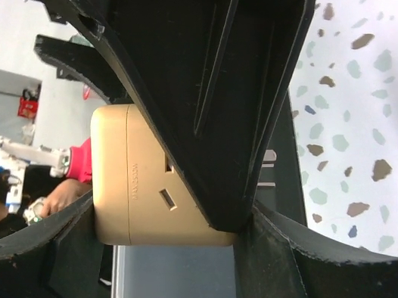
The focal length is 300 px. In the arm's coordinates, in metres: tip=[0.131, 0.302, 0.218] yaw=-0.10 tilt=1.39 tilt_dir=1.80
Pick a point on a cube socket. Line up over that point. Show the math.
Cube socket: at (131, 189)
Going straight down, the gripper lands at: (386, 216)
Offset right in the picture ≈ 0.026 m (as if seen from straight overhead; perspective puts the point's pixel left of the landing spot)
Offset up in the picture ≈ -0.007 m (as if seen from straight overhead; perspective puts the point's pixel above the landing spot)
Picture right, in the arm's axes = (cos(yaw), sin(yaw)) = (cos(-0.10), sin(-0.10)) = (0.995, -0.100)
Picture up, in the arm's axes = (-sin(yaw), cos(yaw)) = (0.100, 0.995)
Move = offset right × picture right + offset up × picture up = 0.026 × (0.995, -0.100) + (-0.007) × (0.100, 0.995) = (0.025, -0.010) m
New position = tip + move = (0.131, 0.302) + (0.025, -0.010) = (0.156, 0.292) m
Length of the move = √(0.025² + (-0.010)²) = 0.027 m
Lined up before the move (within 0.02 m)? 0.027 ≥ 0.02, so no
